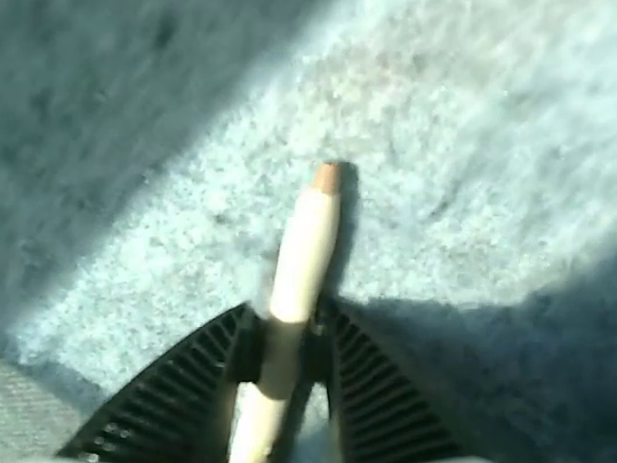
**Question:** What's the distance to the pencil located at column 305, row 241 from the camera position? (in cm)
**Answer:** 10.8 centimetres

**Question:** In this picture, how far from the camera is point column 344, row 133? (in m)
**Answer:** 0.106 metres

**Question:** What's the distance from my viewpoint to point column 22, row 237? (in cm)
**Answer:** 13.0 centimetres

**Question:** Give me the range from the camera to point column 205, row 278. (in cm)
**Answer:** 12.4 centimetres

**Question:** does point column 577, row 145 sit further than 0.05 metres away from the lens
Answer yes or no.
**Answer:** Yes

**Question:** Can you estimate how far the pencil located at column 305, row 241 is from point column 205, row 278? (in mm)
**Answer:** 30 millimetres

